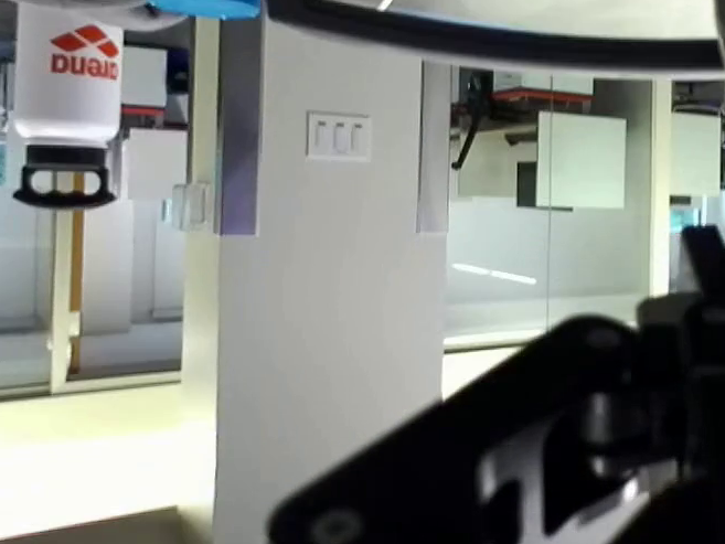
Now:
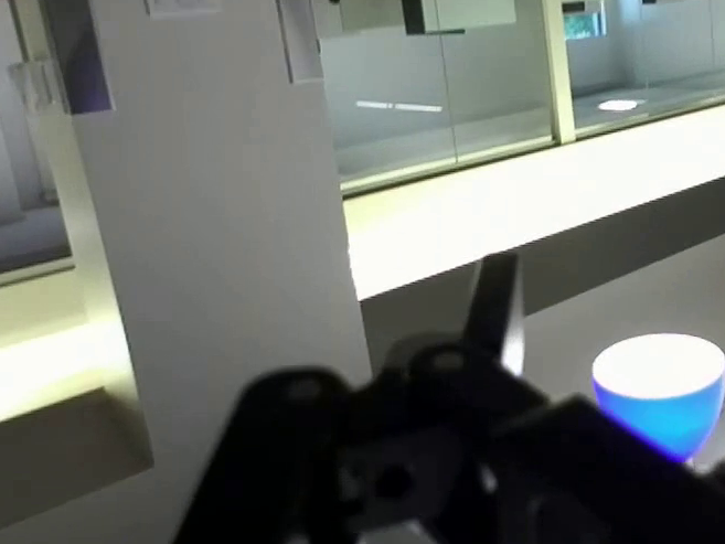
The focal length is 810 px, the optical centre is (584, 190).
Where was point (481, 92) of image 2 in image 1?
[580, 270]
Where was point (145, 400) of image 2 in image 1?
[214, 529]
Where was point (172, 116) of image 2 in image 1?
[305, 250]
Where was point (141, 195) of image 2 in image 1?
[260, 321]
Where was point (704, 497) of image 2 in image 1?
on the gripper
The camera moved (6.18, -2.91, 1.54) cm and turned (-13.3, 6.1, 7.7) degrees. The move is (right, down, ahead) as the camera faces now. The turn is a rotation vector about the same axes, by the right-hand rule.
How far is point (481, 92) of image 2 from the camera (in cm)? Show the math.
Match in image 1: (580, 270)
Lens distortion: small
Without the rotation = (580, 270) rotated by (13.3, -6.1, -7.7) degrees = (491, 87)
Shift in x = 491 − 481 = 10 px
Pixels from centre = 491 − 584 = -93 px
Depth = (focal length × move right − pixels from centre × move ahead) ÷ shift = (810 × 6.18 − (-93) × 1.54) ÷ 10 = (5005.8 − (-143.22)) ÷ 10 = 5149.02 ÷ 10 = 514.9 cm
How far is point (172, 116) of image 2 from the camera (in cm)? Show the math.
Match in image 1: (305, 250)
Lens distortion: small
Without the rotation = (305, 250) rotated by (13.3, -6.1, -7.7) degrees = (201, 105)
Shift in x = 201 − 172 = 29 px
Pixels from centre = 201 − 584 = -383 px
Depth = (focal length × move right − pixels from centre × move ahead) ÷ shift = (810 × 6.18 − (-383) × 1.54) ÷ 29 = (5005.8 − (-589.82)) ÷ 29 = 5595.62 ÷ 29 = 193.0 cm
